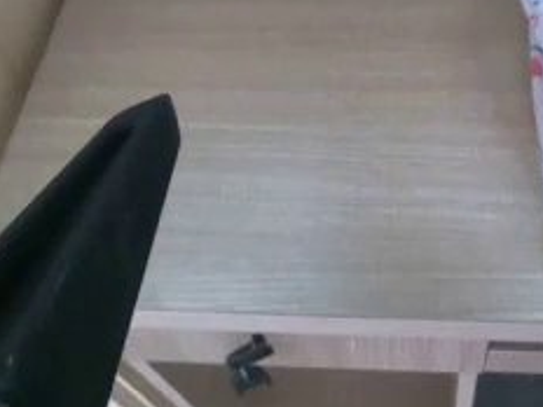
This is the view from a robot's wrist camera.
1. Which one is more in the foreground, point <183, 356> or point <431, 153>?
It looks like point <431, 153> is nearer.
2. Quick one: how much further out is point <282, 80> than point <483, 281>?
9.3 cm, approximately.
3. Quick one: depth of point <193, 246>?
I'd say 46.9 cm.
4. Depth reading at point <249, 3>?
Maybe 55.9 cm.
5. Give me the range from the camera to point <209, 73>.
53.2 cm or so.
